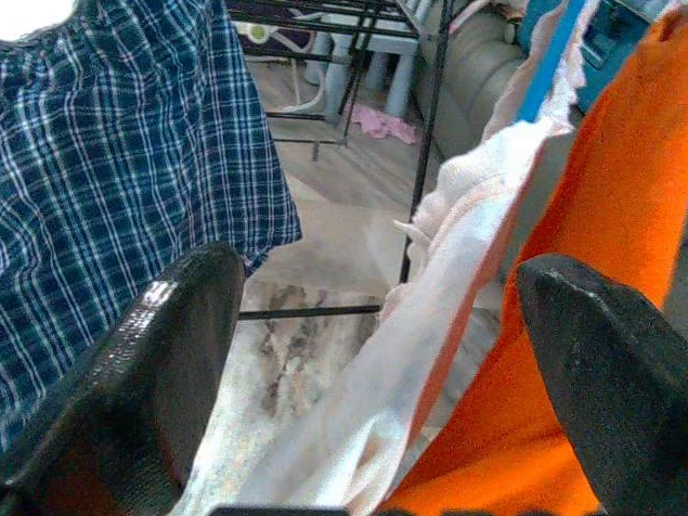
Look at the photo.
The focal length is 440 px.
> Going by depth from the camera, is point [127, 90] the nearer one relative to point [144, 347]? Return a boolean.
false
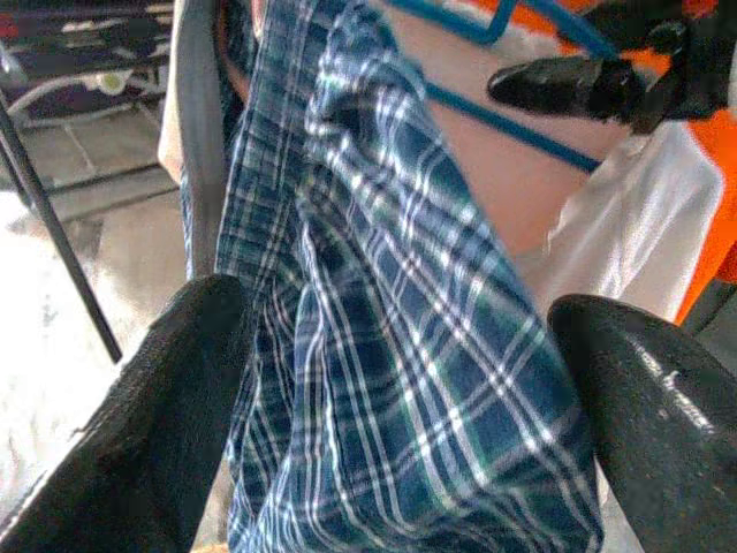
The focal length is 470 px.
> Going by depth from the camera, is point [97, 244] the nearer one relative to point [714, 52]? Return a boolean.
false
